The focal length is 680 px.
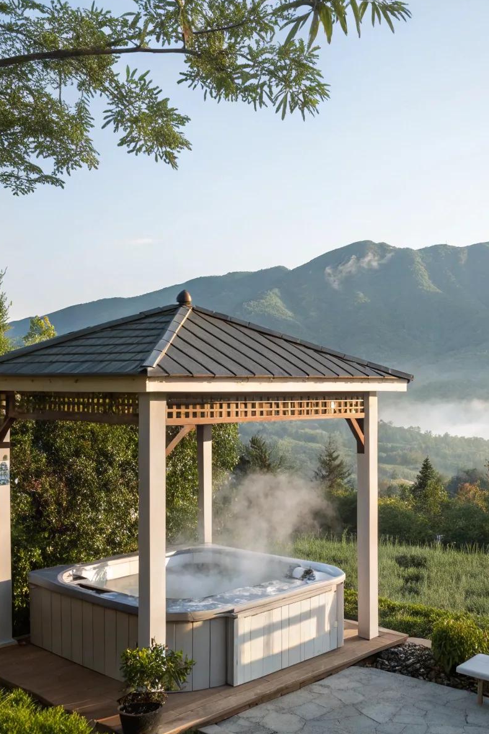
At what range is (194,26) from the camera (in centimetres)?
657

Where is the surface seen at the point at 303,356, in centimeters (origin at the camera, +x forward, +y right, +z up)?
(654, 57, 10)

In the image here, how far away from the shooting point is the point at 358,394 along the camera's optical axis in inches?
276

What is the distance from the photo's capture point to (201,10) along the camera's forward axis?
21.3 feet

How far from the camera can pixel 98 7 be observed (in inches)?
298

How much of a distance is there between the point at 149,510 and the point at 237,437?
6170mm

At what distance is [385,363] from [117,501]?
4190 centimetres

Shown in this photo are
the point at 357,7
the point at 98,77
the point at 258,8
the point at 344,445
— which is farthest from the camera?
the point at 344,445

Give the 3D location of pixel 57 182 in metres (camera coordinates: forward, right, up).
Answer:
(9.33, -2.50, 2.47)

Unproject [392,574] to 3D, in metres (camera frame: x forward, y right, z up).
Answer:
(10.45, 2.28, -3.21)

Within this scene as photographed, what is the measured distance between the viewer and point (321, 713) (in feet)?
17.6

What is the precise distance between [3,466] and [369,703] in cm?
399

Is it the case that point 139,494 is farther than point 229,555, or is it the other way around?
point 229,555

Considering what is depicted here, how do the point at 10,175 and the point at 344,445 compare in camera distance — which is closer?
the point at 10,175

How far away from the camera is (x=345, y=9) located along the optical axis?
3594 mm

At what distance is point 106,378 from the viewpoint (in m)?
5.20

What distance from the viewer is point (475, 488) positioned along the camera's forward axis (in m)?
18.3

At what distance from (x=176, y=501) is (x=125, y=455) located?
1344 millimetres

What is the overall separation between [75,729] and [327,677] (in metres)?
3.15

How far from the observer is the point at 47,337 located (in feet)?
38.5

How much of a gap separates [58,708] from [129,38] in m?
5.85

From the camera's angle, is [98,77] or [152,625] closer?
[152,625]

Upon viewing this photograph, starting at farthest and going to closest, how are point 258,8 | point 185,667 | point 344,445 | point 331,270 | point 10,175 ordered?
1. point 331,270
2. point 344,445
3. point 10,175
4. point 258,8
5. point 185,667
